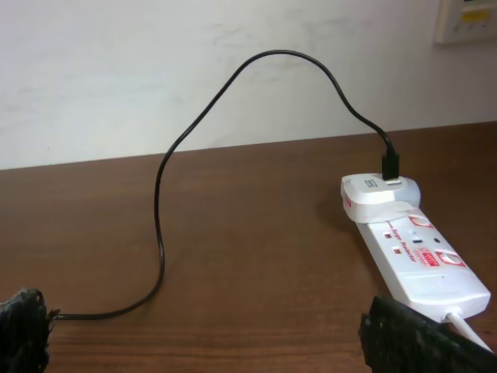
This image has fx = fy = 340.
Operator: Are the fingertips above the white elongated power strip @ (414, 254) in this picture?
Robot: no
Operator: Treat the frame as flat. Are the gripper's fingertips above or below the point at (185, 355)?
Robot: above
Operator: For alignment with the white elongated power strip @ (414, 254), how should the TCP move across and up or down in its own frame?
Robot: right: 0.182 metres / down: 0.108 metres
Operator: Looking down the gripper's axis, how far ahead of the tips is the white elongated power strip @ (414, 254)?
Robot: 0.175 metres
